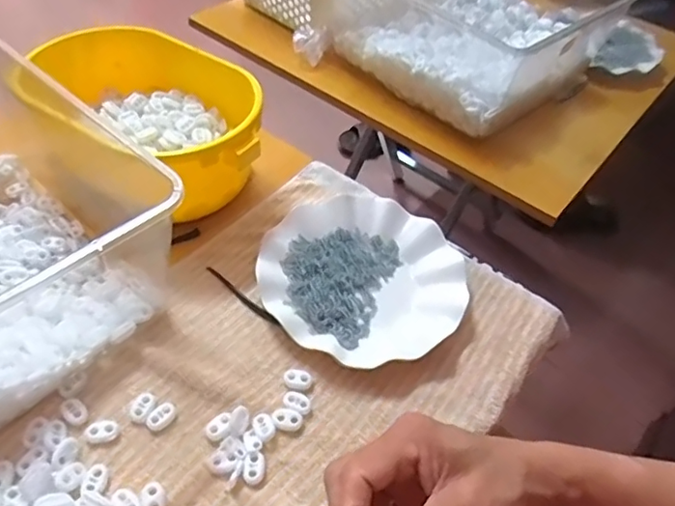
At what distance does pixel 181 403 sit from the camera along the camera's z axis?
0.42 meters

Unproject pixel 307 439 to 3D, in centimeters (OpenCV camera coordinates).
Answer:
(-2.2, 13.7, 41.1)

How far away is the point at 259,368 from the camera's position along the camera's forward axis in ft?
1.46

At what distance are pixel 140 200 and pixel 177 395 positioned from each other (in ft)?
0.68

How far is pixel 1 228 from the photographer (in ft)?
1.62

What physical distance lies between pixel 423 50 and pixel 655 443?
75.5 cm

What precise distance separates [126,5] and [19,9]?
1.409 feet

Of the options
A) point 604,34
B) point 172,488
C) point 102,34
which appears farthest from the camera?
point 604,34

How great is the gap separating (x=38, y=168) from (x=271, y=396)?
330 mm

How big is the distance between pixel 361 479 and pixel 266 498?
107mm

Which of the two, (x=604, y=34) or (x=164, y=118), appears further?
(x=604, y=34)

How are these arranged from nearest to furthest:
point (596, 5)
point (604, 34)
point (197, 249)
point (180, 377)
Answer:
point (180, 377)
point (197, 249)
point (604, 34)
point (596, 5)

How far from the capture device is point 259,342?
46.2 cm

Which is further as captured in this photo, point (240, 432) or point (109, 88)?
point (109, 88)

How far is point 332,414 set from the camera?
426 mm

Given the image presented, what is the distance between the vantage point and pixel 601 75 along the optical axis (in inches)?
32.43

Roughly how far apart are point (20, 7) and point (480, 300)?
251.3 cm

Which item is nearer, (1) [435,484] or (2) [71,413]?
(1) [435,484]

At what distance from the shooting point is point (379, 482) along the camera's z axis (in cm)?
30.8

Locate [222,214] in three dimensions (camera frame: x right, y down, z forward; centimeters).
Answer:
(-11.2, -3.7, 53.8)

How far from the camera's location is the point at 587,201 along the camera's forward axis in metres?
1.40

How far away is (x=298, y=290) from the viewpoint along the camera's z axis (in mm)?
481

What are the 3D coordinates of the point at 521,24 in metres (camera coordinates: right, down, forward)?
(0.261, -0.324, 0.793)
